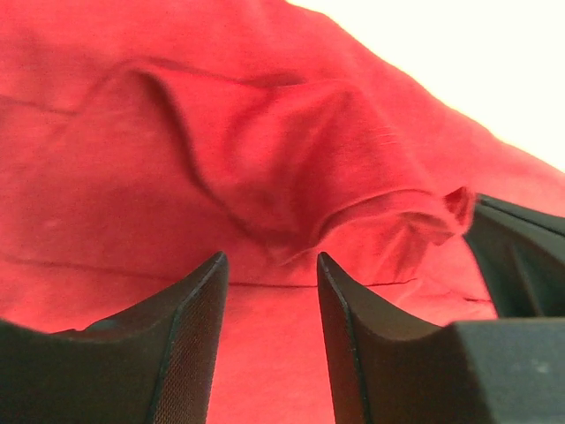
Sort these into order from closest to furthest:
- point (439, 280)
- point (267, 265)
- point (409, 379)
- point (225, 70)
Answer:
point (409, 379) → point (225, 70) → point (267, 265) → point (439, 280)

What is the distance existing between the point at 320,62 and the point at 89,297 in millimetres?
137

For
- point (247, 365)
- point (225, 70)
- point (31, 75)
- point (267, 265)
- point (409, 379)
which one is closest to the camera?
point (409, 379)

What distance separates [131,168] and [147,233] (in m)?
0.03

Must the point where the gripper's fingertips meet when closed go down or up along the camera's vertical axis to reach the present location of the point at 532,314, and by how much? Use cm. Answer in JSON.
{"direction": "down", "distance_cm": 2.5}

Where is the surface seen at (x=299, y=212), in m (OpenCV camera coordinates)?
(0.006, -0.002, 0.146)

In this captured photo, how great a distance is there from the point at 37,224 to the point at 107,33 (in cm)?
7.0

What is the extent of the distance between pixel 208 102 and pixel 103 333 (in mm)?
93

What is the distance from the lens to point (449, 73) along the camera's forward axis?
0.19m

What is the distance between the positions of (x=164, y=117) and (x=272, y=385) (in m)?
0.16

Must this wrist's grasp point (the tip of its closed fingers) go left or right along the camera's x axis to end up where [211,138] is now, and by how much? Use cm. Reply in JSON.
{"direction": "left", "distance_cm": 2.2}

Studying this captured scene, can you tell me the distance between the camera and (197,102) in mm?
129

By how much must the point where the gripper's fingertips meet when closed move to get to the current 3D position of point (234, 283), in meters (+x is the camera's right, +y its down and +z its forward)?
(-0.018, 0.013, 0.015)

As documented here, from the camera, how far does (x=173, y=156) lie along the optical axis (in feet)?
0.44

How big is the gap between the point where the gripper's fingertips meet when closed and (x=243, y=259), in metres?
0.02

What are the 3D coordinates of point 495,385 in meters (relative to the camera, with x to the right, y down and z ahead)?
(0.018, 0.014, 0.029)

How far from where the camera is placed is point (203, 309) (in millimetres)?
97

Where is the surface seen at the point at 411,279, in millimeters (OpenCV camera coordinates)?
(83, 41, 224)

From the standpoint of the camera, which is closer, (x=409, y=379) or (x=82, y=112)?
(x=409, y=379)

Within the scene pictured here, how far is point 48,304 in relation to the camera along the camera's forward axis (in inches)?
5.18

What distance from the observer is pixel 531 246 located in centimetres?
14.1

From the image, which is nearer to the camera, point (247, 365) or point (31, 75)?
point (31, 75)

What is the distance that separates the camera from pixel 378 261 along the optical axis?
0.20 meters

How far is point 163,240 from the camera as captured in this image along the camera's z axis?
5.57 inches

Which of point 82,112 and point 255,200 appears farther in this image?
point 255,200

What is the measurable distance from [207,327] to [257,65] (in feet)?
0.33

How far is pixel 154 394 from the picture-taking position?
6.3 centimetres
